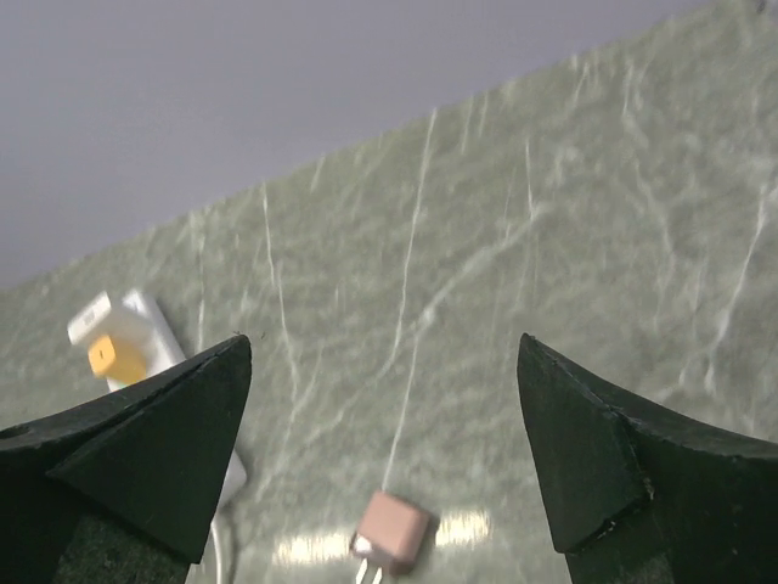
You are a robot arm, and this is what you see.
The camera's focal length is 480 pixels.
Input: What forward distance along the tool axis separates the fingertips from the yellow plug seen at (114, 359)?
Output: 160 millimetres.
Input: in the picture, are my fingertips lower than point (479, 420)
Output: No.
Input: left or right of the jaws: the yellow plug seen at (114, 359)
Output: Left.
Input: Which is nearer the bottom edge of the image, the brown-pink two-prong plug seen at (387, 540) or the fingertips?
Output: The brown-pink two-prong plug seen at (387, 540).
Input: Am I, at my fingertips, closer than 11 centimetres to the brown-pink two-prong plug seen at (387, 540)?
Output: No.
